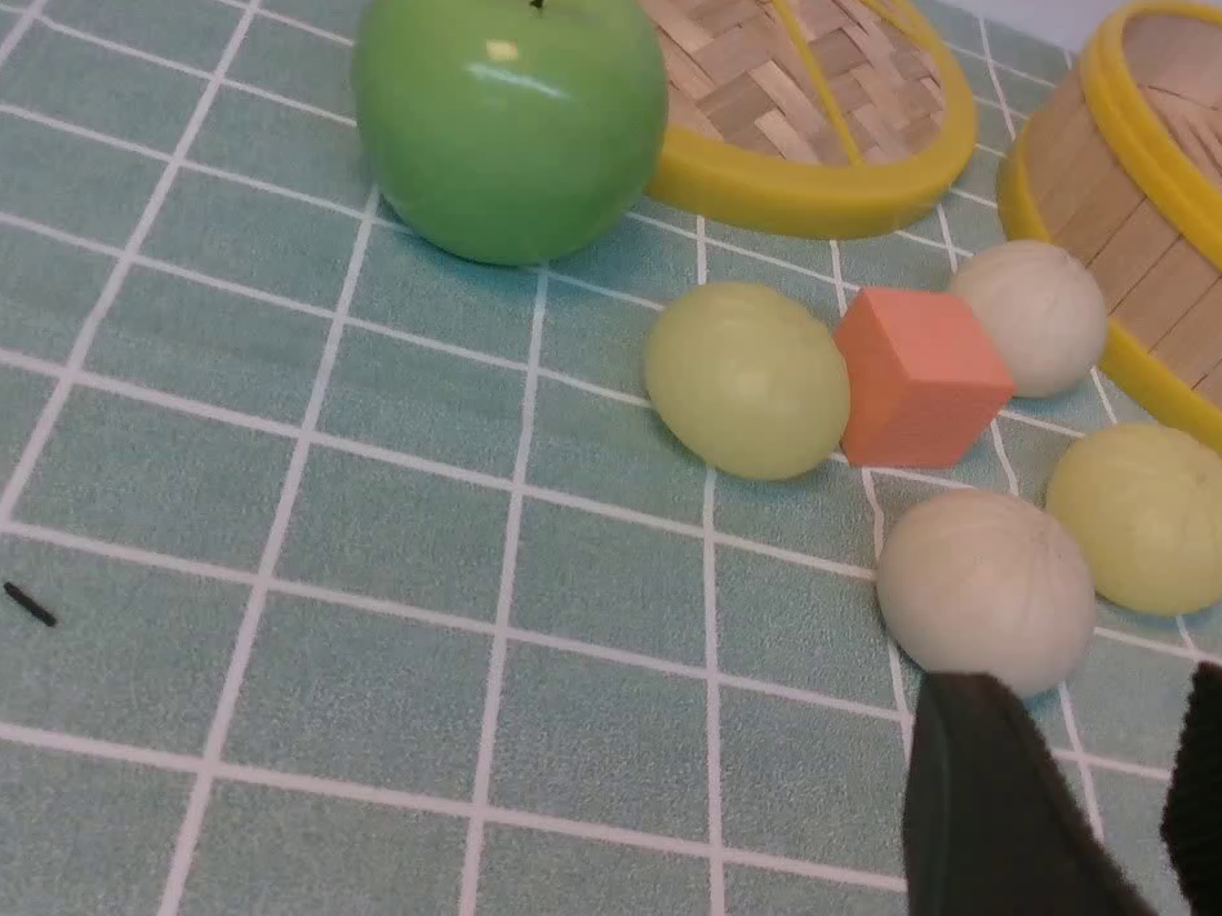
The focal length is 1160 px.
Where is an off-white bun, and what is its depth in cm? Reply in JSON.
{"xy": [982, 588], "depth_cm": 26.5}
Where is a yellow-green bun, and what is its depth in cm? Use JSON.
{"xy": [1152, 516], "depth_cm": 30.5}
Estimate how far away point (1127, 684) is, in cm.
30.8
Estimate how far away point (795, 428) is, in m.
0.29
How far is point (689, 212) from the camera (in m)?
0.36
